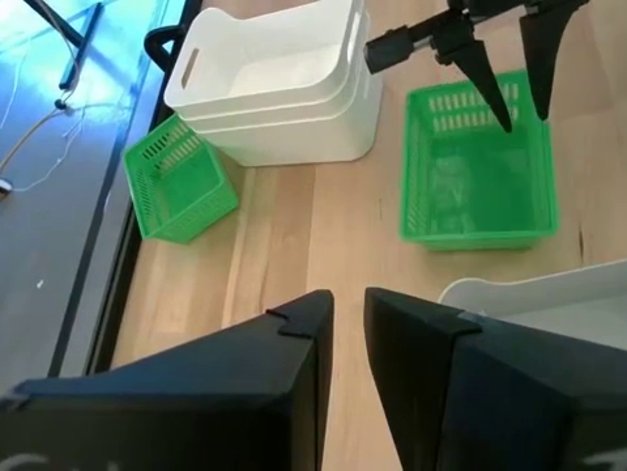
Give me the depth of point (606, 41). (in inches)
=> 14.5 inches
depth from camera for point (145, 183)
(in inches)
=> 19.8 inches
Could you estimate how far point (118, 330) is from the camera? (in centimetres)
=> 46.9 centimetres
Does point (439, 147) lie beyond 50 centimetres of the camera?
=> nope
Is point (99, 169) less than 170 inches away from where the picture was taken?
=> yep
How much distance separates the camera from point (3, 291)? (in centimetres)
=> 190.3 centimetres
